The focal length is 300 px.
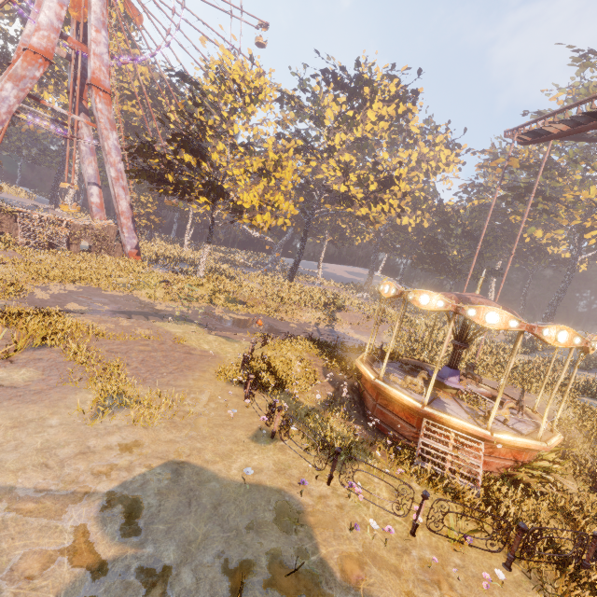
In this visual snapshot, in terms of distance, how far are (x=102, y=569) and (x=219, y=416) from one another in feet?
15.0

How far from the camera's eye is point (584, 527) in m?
8.41

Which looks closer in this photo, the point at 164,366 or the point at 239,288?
the point at 164,366

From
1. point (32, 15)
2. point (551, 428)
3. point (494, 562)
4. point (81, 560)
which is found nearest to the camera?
point (81, 560)

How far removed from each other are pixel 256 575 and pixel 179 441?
140 inches

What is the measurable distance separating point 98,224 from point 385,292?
31.3 metres

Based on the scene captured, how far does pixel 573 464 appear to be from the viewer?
1223cm

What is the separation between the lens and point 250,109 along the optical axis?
2509 cm

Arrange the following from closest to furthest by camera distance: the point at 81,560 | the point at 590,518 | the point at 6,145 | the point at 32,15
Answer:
1. the point at 81,560
2. the point at 590,518
3. the point at 32,15
4. the point at 6,145

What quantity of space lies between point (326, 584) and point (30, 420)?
709 centimetres

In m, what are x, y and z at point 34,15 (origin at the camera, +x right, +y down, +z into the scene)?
(-23.09, -24.81, 26.16)

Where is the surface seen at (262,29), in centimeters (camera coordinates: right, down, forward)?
(-500, -3744, 4153)

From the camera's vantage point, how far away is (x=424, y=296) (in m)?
10.3

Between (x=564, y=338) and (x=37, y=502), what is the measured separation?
43.1 feet

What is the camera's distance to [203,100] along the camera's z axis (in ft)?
74.8

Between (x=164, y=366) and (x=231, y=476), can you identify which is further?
(x=164, y=366)

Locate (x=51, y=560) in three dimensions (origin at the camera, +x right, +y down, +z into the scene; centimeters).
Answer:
(-357, 379, 432)

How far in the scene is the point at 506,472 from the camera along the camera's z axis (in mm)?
9406

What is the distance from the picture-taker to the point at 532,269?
58.0m

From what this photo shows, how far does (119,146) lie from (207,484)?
108ft

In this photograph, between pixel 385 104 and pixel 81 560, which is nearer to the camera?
pixel 81 560

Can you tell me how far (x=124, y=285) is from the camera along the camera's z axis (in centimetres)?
2303

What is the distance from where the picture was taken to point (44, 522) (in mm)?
4777
